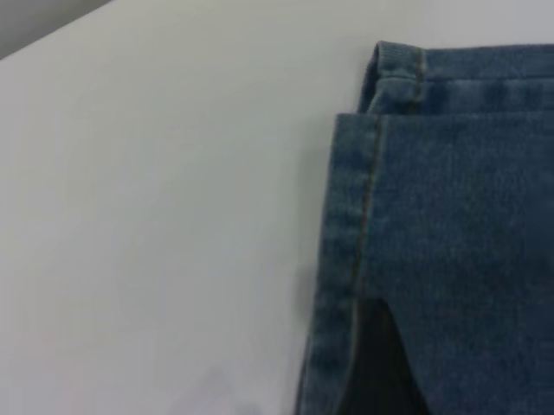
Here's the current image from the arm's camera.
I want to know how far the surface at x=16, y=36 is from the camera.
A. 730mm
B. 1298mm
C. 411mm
C. 411mm
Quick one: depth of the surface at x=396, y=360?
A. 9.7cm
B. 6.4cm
A. 9.7cm
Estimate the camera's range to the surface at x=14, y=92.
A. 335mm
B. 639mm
A. 335mm
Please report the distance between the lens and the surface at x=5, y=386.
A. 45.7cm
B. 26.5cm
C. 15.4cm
B. 26.5cm
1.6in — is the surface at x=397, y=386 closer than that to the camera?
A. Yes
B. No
B. No
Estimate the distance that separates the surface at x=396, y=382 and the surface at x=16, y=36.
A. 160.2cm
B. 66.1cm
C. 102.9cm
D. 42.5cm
D. 42.5cm
